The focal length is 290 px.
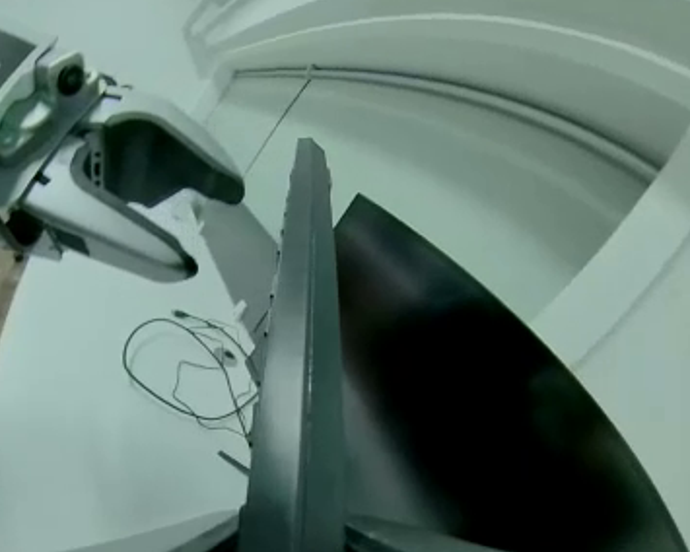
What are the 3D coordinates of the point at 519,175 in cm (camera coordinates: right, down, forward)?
(42.6, -25.7, 70.9)

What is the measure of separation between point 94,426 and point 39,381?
10.9 cm

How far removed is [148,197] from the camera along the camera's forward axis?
19.0cm

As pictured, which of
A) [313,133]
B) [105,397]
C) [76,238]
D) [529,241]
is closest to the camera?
[76,238]

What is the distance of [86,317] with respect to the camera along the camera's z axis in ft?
1.372

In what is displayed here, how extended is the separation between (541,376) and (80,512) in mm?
532

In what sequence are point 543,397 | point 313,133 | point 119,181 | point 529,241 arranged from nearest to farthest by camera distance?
point 119,181 → point 543,397 → point 529,241 → point 313,133

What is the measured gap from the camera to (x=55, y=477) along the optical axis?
18.5 cm

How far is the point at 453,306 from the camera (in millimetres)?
325

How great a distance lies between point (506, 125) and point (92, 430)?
3.659ft

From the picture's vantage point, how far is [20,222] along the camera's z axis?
0.102 meters

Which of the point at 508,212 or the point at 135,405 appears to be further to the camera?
the point at 508,212

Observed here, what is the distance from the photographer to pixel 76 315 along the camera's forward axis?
0.401 metres

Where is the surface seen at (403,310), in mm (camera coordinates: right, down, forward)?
(71, 39, 359)

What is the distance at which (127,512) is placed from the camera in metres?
0.225

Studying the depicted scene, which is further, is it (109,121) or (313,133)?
(313,133)

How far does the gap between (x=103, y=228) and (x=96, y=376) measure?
1.340 ft

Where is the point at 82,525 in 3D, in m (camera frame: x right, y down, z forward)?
(-0.296, 0.273, 0.167)

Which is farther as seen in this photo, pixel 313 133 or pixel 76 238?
pixel 313 133

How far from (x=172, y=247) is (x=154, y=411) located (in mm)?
425

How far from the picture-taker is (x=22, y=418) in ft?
0.664

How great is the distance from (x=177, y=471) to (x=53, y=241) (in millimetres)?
407

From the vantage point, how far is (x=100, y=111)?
133 millimetres
